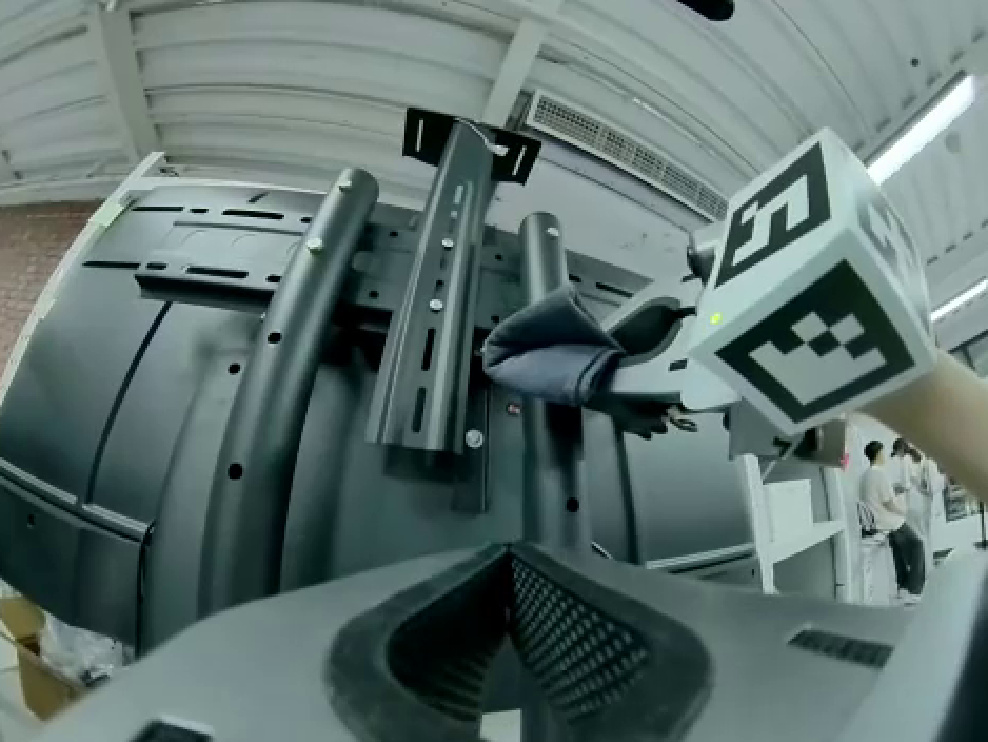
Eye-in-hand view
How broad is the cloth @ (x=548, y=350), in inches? Just about 2.5 inches.
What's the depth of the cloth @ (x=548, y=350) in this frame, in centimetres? The camera is 18.1 centimetres from the cloth @ (x=548, y=350).
